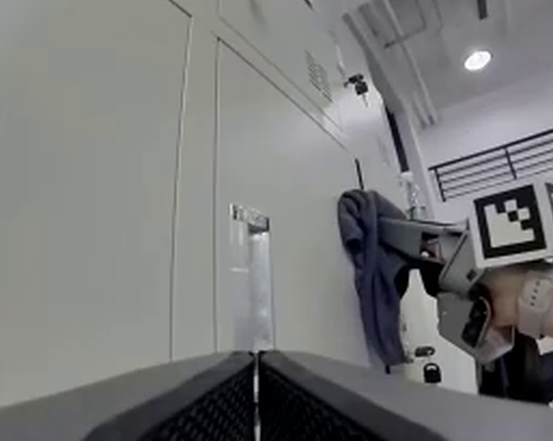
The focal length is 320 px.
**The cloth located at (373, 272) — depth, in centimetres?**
35.6 cm.

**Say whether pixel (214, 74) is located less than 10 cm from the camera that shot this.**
No.

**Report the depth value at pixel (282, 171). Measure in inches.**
11.2 in.

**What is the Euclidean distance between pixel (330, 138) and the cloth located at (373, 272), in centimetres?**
17.6 cm.

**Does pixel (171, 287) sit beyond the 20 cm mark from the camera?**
No.

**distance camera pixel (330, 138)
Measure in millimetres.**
410 mm.

